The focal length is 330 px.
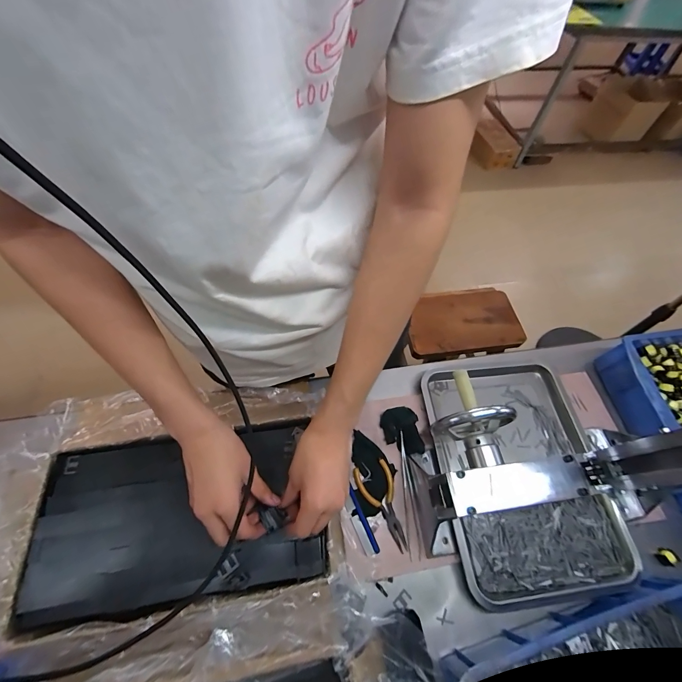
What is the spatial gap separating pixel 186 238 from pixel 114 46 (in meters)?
0.10

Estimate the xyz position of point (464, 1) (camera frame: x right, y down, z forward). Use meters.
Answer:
(0.065, -0.181, 0.175)

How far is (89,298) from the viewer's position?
32.2cm

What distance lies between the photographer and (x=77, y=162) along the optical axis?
18.1 centimetres

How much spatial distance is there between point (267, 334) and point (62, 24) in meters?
0.27

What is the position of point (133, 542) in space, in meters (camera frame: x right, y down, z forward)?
(-0.260, 0.252, 0.411)

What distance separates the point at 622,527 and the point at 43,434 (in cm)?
83.7

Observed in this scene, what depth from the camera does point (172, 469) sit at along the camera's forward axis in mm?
469

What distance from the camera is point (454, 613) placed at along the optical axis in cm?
44.1

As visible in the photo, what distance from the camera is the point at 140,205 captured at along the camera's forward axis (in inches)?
8.15

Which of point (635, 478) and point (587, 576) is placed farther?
point (587, 576)

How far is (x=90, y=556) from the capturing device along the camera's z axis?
39.2 cm

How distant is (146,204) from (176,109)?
62 mm

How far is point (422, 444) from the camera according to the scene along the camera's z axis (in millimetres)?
532

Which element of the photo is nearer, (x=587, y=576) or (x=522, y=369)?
(x=587, y=576)

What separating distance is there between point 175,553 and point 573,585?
0.53m

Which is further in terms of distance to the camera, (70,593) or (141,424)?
(141,424)

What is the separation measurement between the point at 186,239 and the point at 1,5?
12.0 centimetres

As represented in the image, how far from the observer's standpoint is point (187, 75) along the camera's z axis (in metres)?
0.16

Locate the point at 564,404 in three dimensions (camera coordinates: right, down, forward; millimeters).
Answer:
(386, 109, 568)

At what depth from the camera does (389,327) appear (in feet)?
1.08

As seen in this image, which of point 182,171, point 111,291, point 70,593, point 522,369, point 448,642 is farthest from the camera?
point 522,369

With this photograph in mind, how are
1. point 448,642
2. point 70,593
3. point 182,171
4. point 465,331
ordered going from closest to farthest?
point 182,171 → point 70,593 → point 448,642 → point 465,331
